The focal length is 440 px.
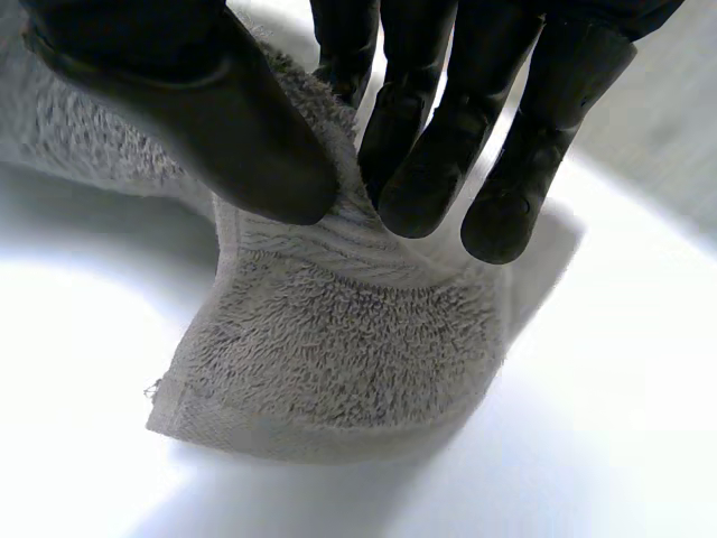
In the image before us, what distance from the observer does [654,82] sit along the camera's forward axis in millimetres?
499

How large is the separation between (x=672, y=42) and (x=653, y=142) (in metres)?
0.107

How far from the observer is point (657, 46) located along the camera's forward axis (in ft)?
1.604

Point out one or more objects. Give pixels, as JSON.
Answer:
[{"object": "towel", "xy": [336, 358]}]

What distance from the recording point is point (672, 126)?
1.639 ft

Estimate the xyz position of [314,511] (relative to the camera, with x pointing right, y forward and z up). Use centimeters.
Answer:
(-1.6, 17.1, -9.6)

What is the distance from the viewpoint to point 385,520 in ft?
0.586

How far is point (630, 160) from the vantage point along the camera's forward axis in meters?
0.538

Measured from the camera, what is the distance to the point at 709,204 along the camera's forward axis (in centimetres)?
49.7

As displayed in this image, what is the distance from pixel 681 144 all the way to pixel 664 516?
439 millimetres

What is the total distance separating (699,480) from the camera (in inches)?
9.85

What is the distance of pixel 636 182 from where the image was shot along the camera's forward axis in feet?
1.768

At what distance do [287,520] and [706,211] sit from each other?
1.860 feet

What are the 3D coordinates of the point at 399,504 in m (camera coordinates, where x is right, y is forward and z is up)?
(0.019, 0.186, -0.101)
